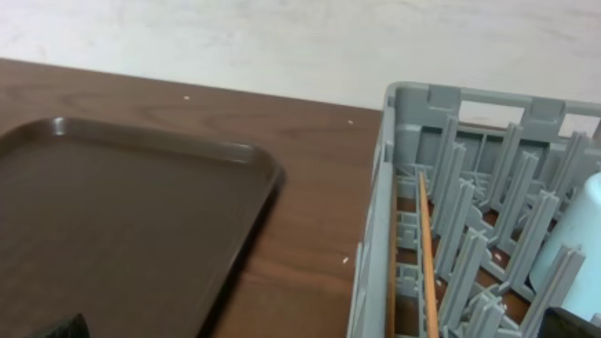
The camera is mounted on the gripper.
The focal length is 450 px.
sensor-to-point at (77,47) distance:
67.6 centimetres
spatial distance the point at (77,47) to the point at (113,279):
47.5 centimetres
nearer to lens (the point at (364,151) / the point at (115,308)):
The point at (115,308)
proximity winner the point at (144,119) vs the point at (113,279):
The point at (113,279)
the point at (469,131) or the point at (410,235) in front:
The point at (410,235)
the point at (364,151) ↔ the point at (410,235) distance:
16.4 centimetres
3D distance between the point at (115,308) and the point at (469,131):
34.9 centimetres
